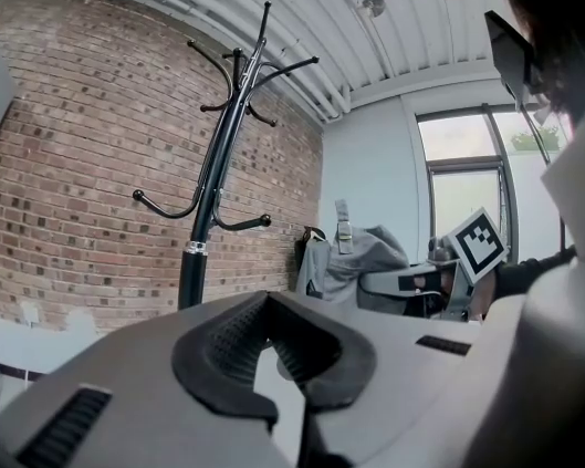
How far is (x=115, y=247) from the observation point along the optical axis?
55.2 cm

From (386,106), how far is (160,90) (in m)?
2.262

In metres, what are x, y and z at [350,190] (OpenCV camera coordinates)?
(0.653, -0.471, 1.810)

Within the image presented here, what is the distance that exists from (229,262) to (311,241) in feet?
2.332

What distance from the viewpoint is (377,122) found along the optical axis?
1631mm

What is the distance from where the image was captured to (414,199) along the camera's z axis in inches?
56.03

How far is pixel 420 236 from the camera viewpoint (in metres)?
1.371

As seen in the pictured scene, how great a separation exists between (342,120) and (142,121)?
2203mm

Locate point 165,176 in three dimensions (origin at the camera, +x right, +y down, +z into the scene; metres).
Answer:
(-0.685, -0.302, 0.710)

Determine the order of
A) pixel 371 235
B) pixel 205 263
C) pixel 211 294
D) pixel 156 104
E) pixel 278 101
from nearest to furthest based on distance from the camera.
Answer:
pixel 371 235 < pixel 205 263 < pixel 156 104 < pixel 211 294 < pixel 278 101

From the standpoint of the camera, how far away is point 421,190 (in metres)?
1.376

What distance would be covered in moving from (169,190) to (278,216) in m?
0.901

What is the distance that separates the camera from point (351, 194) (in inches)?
71.05

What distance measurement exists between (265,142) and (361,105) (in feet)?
4.749

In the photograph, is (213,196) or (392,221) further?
(392,221)

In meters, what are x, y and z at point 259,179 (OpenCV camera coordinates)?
(-0.259, -0.431, 1.257)

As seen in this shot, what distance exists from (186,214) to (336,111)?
84.64 inches

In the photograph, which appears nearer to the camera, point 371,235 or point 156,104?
point 371,235

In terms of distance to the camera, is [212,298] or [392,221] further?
[392,221]

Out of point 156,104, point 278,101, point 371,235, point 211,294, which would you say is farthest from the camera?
point 278,101

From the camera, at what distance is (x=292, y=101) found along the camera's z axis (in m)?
1.527

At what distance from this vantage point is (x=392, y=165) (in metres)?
1.551

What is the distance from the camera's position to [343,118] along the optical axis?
189.1 centimetres
